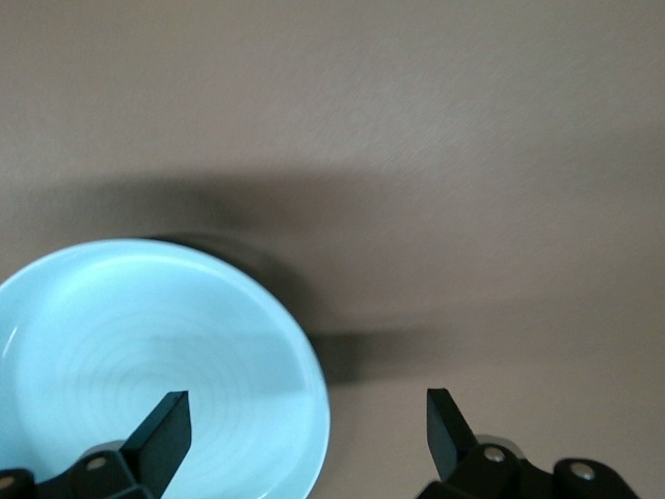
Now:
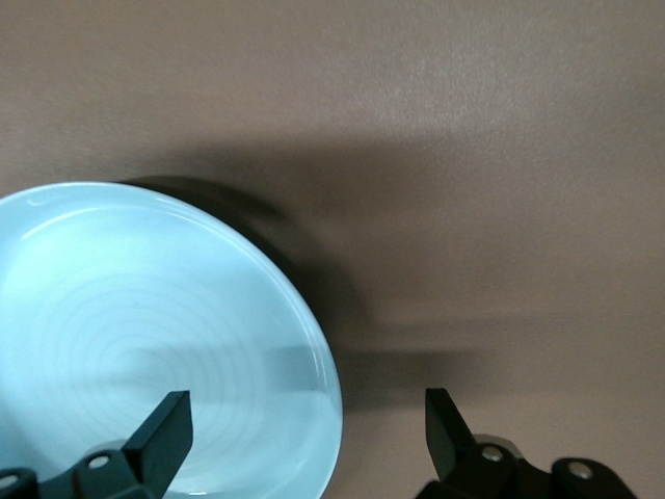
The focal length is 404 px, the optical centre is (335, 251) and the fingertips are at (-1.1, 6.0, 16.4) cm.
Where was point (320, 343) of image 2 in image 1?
[304, 346]
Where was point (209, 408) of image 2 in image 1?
[205, 405]
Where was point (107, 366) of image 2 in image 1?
[116, 371]
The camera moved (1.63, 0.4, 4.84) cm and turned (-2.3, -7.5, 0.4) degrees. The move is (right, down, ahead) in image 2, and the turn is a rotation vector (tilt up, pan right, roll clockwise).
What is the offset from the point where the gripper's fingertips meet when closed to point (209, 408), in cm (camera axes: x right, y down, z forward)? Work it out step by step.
In image 1: (205, 405)
Lens distortion: small
Corrected for the turn = (205, 405) rotated by (2.3, 7.5, -0.4) degrees = (264, 383)
Shift in x = 264 - 209 = 55 px
Pixels from centre = 264 - 335 = -71 px
Depth = (focal length * move right - pixels from centre * move ahead) / shift = (404 * 1.63 - (-71) * 4.84) / 55 = (658.52 - (-343.64)) / 55 = 1002.16 / 55 = 18.2 cm
Right of the camera = (x - centre x) * depth / focal length = (209 - 335) * 18.2 / 404 = -5.7 cm
Down from the camera = (y - centre y) * depth / focal length = (408 - 251) * 18.2 / 404 = 7.1 cm
From the fingertips = (right, down, depth) - fingertips = (-5.7, 7.1, 18.2) - (-1.1, 6.0, 16.4) = (-4.6, 1.1, 1.8) cm
Between the fingers? no
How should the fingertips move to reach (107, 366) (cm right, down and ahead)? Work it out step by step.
In image 1: (116, 371)
Lens distortion: small
Corrected for the turn = (116, 371) rotated by (2.3, 7.5, -0.4) degrees = (183, 348)
Shift in x = 183 - 107 = 76 px
Pixels from centre = 183 - 335 = -152 px
Depth = (focal length * move right - pixels from centre * move ahead) / shift = (404 * 1.63 - (-152) * 4.84) / 76 = (658.52 - (-735.68)) / 76 = 1394.2 / 76 = 18.3 cm
Right of the camera = (x - centre x) * depth / focal length = (107 - 335) * 18.3 / 404 = -10.3 cm
Down from the camera = (y - centre y) * depth / focal length = (366 - 251) * 18.3 / 404 = 5.2 cm
From the fingertips = (right, down, depth) - fingertips = (-10.3, 5.2, 18.3) - (-1.1, 6.0, 16.4) = (-9.2, -0.8, 1.9) cm
Between the fingers? no
